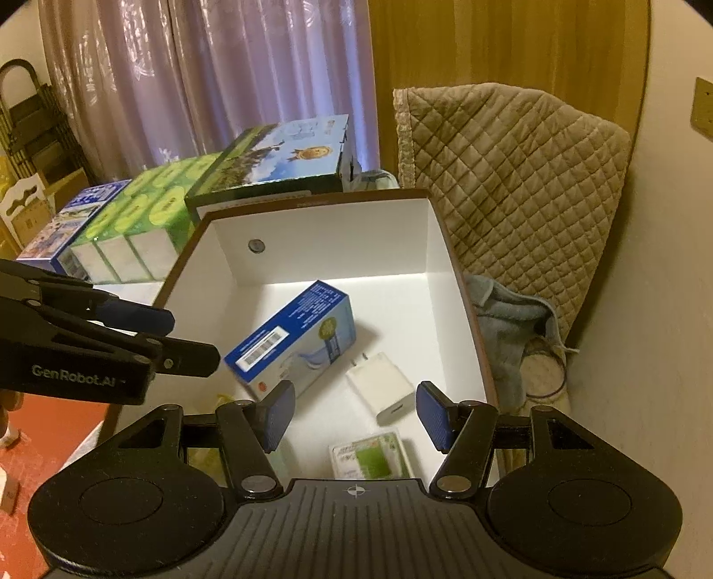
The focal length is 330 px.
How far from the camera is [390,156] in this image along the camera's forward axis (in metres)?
0.538

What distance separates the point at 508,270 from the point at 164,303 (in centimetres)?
55.9

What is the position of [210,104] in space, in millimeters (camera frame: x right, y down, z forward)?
(-641, -904, 1180)

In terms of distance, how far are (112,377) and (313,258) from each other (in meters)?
0.304

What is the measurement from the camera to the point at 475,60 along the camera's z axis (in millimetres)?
389

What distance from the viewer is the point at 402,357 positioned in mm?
326

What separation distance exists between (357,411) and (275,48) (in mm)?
1357

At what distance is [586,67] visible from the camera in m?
0.340

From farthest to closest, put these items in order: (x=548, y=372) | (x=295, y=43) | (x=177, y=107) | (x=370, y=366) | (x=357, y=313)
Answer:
(x=177, y=107) → (x=295, y=43) → (x=548, y=372) → (x=357, y=313) → (x=370, y=366)

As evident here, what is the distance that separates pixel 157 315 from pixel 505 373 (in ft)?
2.038

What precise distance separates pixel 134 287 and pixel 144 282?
1.8 cm

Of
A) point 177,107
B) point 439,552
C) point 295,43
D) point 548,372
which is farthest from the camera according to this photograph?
point 177,107

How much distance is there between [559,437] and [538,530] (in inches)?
1.62

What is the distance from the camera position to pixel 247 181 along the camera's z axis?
0.361 meters

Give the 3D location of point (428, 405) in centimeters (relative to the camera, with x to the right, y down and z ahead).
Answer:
(2.6, 3.5, 11.3)

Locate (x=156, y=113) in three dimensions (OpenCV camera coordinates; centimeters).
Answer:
(-96.3, -94.7, 120.9)

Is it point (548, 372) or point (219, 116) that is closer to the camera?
point (548, 372)

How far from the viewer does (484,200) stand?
0.497 meters

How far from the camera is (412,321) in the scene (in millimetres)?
355

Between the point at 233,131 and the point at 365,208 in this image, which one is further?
the point at 233,131

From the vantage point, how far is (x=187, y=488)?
0.051 m

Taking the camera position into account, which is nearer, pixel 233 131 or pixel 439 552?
pixel 439 552

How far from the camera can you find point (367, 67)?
3.496 feet
